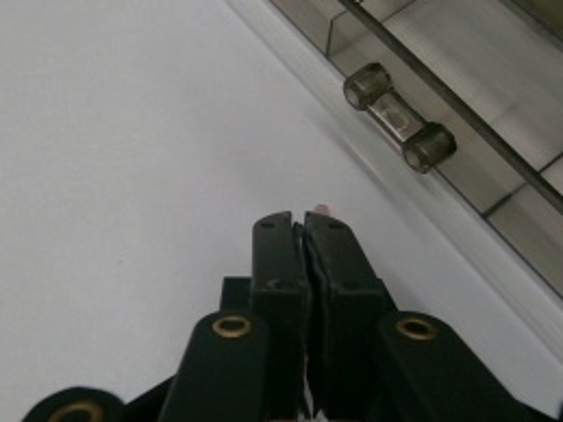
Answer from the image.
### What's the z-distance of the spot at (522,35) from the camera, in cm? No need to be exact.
17 centimeters

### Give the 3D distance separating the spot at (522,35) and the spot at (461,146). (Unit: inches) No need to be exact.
3 inches

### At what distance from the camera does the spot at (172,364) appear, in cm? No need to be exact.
12 centimeters

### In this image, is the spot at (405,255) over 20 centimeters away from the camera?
no

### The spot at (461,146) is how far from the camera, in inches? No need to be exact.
5 inches

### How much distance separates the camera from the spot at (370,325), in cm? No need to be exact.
7 centimeters

